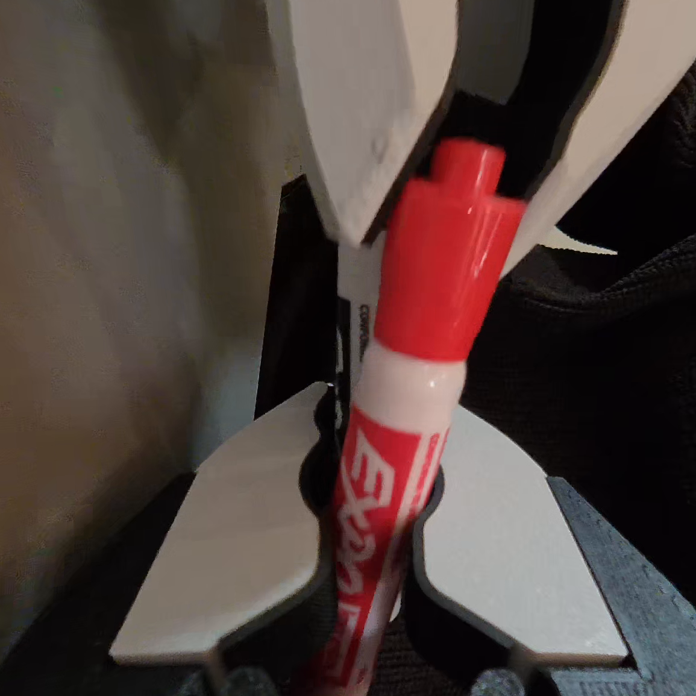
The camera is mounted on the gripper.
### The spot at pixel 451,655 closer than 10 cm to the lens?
yep

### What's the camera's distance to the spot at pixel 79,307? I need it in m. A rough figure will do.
Looks like 0.10 m.

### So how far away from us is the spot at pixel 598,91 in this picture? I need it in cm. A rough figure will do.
Roughly 7 cm from the viewpoint.

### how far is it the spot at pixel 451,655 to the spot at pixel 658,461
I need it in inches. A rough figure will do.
I'd say 6 in.

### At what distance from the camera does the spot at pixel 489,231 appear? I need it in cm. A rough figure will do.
Around 6 cm.

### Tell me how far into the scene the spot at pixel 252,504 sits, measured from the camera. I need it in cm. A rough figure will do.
Estimated at 9 cm.

